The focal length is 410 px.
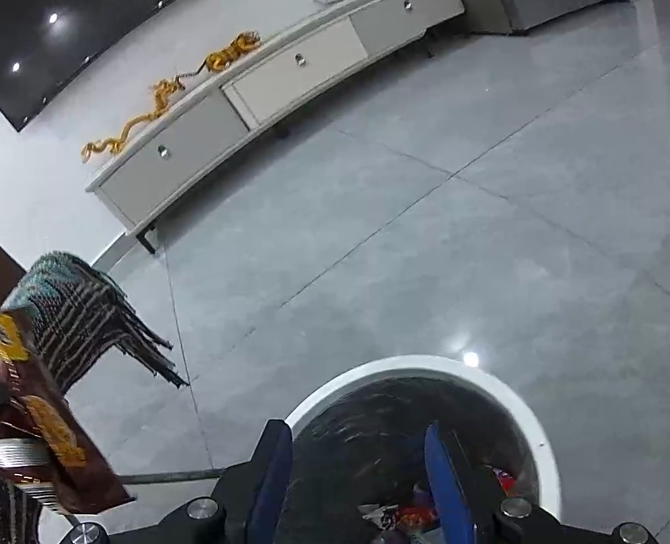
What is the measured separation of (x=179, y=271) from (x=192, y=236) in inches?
7.73

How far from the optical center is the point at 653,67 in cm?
93.8

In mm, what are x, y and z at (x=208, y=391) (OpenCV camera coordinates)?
(-282, 256, 839)

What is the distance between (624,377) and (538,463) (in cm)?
35.2

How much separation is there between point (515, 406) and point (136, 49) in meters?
1.854

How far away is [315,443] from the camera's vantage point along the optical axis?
351 millimetres

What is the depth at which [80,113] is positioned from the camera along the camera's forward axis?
142.2 centimetres

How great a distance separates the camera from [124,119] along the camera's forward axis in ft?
5.019

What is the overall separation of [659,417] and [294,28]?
5.706 ft

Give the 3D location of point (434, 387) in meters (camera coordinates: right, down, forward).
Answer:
(0.084, 0.097, 0.327)

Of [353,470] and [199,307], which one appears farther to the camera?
[199,307]

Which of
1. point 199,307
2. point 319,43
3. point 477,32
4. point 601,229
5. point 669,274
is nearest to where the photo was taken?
point 669,274

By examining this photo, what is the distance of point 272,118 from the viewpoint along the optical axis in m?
1.565

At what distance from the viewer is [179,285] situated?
125.2cm

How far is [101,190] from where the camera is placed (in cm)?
137.7

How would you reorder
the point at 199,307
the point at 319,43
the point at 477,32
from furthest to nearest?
the point at 477,32 > the point at 319,43 > the point at 199,307

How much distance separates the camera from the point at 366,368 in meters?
0.344

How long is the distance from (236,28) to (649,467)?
197.8 cm

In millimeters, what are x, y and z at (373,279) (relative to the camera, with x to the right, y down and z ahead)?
(78, 15, 831)

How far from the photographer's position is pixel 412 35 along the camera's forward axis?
1.603 m

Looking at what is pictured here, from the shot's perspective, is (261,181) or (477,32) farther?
(477,32)

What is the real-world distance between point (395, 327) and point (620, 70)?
1195 millimetres

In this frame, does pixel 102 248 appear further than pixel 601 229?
Yes
